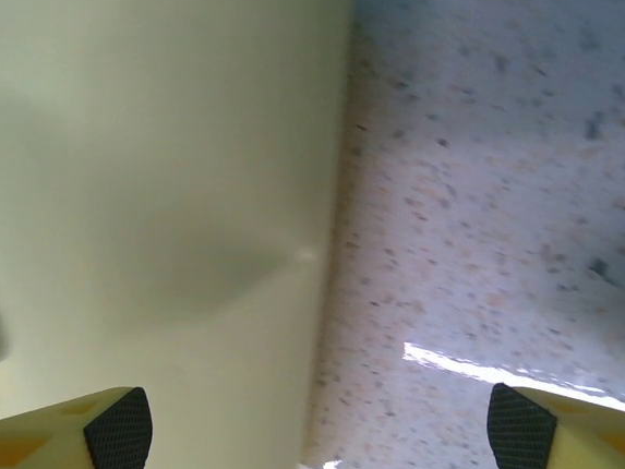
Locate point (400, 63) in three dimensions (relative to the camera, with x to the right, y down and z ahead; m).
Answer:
(0.024, -0.047, 0.119)

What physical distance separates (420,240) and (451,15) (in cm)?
6.0

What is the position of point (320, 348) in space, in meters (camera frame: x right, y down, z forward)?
(0.003, 0.045, 0.168)

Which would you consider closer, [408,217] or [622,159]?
[622,159]

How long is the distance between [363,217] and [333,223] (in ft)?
0.044

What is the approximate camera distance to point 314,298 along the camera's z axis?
0.162 metres

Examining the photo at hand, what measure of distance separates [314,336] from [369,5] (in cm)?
11.6

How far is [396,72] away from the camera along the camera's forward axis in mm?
121

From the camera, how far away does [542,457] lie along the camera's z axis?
71 millimetres

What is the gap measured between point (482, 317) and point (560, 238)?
31mm

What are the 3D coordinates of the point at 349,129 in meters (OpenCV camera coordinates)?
(0.012, -0.033, 0.135)

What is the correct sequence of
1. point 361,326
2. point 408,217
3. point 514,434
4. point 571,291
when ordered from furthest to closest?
point 361,326, point 408,217, point 571,291, point 514,434

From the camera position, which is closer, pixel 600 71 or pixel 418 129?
pixel 600 71

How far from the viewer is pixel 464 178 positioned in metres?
0.115

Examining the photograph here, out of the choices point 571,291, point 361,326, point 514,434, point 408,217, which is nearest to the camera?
point 514,434

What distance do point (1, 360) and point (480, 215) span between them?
0.431ft

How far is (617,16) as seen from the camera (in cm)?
8.7

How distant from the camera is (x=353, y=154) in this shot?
13.6 cm

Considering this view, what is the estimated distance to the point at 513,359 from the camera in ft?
0.385

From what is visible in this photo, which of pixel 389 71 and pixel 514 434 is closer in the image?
pixel 514 434

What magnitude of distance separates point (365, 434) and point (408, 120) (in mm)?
118

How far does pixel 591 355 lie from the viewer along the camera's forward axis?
0.104m

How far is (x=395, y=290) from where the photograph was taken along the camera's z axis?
0.453 ft
